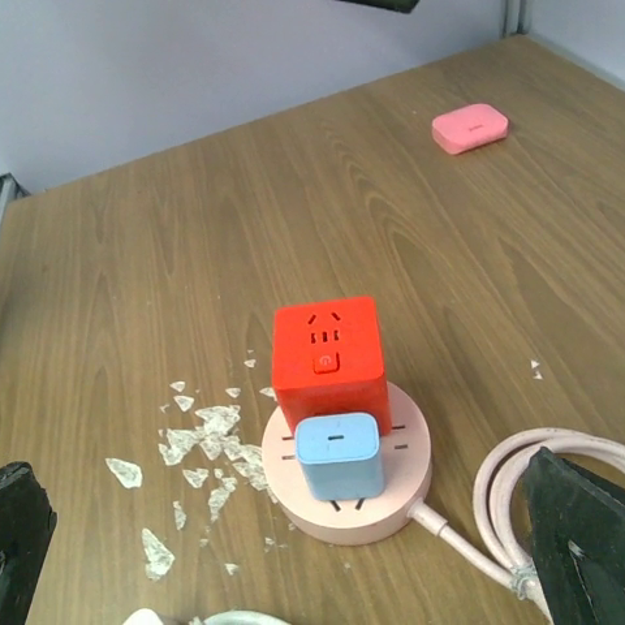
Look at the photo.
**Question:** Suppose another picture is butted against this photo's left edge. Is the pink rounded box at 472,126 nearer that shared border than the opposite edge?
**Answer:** no

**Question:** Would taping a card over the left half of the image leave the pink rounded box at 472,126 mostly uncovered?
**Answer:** yes

